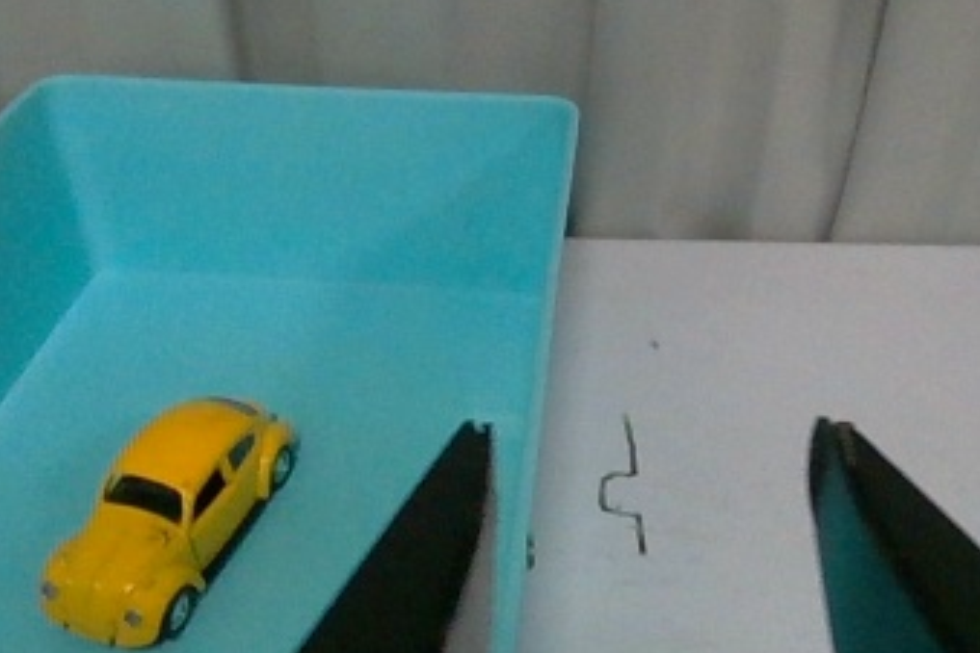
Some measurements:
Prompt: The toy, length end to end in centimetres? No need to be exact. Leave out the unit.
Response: 9

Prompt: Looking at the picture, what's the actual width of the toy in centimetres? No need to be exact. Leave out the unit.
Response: 5

